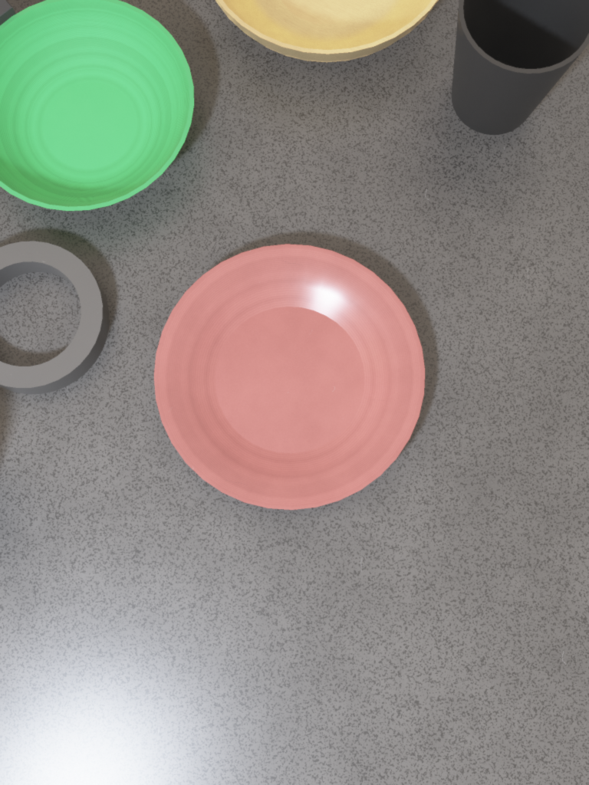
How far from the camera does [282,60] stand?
726mm

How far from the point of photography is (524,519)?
2.172 ft

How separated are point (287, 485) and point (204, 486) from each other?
0.060 meters

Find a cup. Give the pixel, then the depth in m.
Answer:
(515, 44), 0.699 m

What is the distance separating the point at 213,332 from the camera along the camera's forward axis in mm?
679

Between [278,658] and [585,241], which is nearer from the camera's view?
[278,658]

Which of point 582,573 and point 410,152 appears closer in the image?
point 582,573

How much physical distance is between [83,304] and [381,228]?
0.731 feet

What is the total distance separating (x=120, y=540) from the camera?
2.168 ft

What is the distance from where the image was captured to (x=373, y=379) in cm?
67.4

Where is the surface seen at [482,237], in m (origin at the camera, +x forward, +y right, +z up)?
(0.700, 0.138, 0.114)

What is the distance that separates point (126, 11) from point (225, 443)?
32.2 centimetres

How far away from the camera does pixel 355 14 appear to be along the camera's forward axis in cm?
72.8

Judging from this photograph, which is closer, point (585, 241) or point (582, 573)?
point (582, 573)

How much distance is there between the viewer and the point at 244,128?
716 millimetres

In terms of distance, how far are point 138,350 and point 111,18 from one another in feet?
0.807

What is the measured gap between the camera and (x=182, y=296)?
0.669 meters

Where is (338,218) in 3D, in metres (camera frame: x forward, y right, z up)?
(0.703, 0.033, 0.128)
